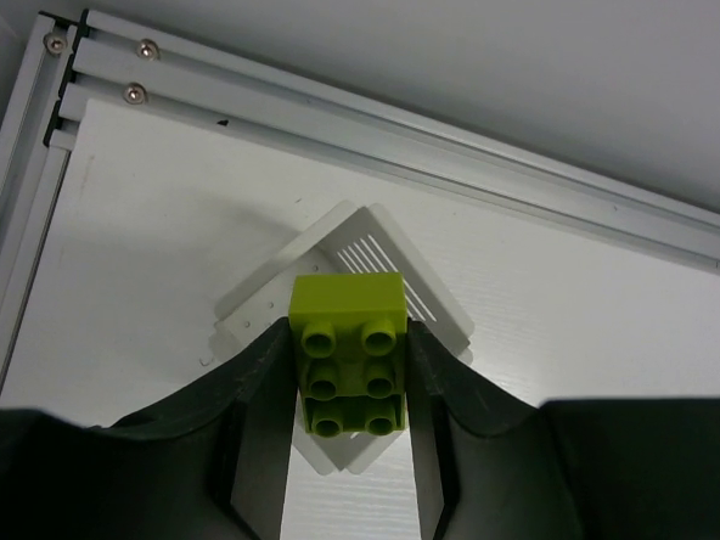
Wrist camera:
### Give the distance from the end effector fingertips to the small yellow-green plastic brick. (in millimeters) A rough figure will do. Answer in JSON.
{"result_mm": 21}

